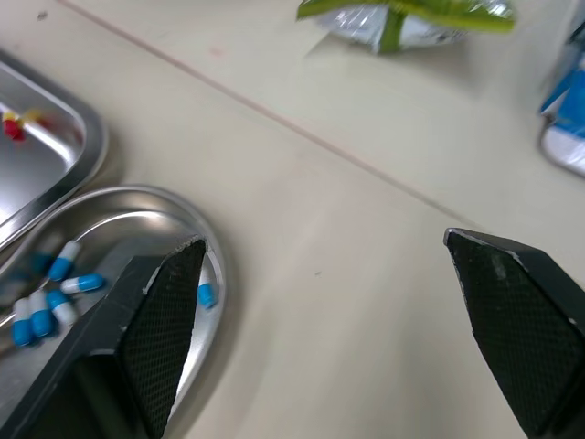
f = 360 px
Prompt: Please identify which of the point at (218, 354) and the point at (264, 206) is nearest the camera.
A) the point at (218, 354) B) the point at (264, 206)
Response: A

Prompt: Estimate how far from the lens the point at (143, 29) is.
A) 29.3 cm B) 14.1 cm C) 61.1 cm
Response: A

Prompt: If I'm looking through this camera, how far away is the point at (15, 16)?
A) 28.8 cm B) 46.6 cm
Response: A

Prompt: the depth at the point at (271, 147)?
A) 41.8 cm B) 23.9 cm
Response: B

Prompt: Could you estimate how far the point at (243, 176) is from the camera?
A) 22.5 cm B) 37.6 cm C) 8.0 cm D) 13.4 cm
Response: A

